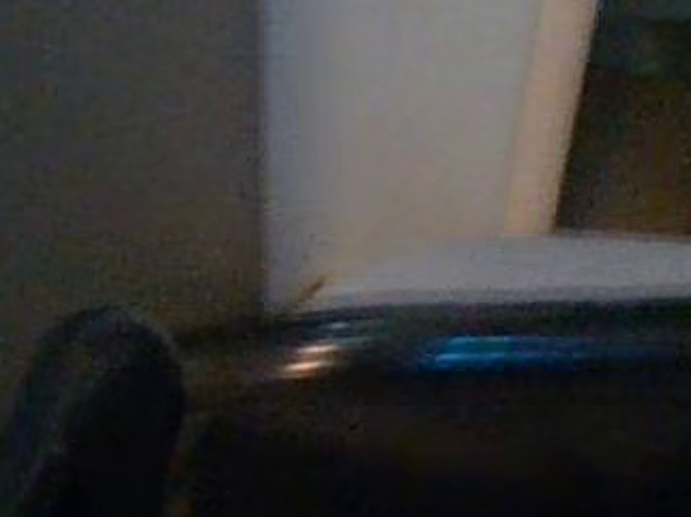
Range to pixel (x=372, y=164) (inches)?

36.8 in.

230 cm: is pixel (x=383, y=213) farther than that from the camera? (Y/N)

N.

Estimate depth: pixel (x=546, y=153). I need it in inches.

35.5 in.

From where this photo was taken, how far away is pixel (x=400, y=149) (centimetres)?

92.2 cm.

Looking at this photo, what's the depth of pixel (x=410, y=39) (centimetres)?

87.1 cm.

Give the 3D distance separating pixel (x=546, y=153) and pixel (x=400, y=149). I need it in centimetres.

15.0 cm.

